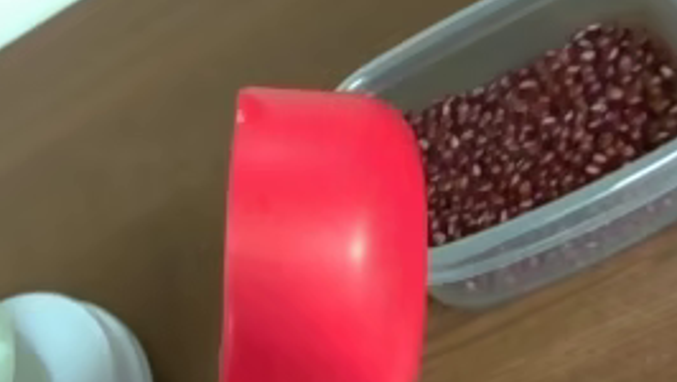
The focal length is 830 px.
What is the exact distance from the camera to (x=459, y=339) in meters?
0.374

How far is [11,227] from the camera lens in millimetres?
534

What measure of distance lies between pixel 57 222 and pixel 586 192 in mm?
344

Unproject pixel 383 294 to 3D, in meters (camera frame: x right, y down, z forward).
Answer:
(0.004, 0.011, 0.089)

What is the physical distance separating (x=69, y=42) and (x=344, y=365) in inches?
23.43

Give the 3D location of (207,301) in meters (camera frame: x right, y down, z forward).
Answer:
(-0.071, 0.060, 0.437)

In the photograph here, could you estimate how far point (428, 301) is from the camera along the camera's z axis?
15.34 inches

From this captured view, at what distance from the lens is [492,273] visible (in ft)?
1.121

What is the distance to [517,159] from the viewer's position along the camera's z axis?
0.355m

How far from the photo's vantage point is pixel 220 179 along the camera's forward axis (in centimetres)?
48.4

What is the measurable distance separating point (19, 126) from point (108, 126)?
0.090 metres

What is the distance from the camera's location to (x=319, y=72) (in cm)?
50.4

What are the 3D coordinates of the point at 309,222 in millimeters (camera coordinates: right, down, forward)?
(-3, 3, 89)

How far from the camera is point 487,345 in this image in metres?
0.367

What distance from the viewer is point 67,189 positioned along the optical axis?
0.533 meters

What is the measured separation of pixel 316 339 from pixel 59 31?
61.4 cm
